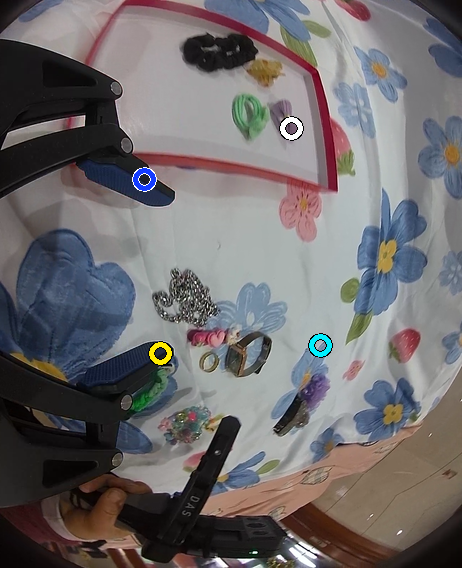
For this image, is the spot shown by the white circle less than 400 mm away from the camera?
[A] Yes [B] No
A
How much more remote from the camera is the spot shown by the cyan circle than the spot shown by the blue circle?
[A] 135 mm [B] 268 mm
B
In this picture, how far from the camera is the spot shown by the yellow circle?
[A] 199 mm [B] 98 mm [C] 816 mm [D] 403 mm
B
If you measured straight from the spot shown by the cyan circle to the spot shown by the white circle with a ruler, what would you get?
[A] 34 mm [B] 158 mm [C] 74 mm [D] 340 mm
D
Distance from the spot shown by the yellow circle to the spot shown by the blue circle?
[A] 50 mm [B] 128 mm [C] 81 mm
C
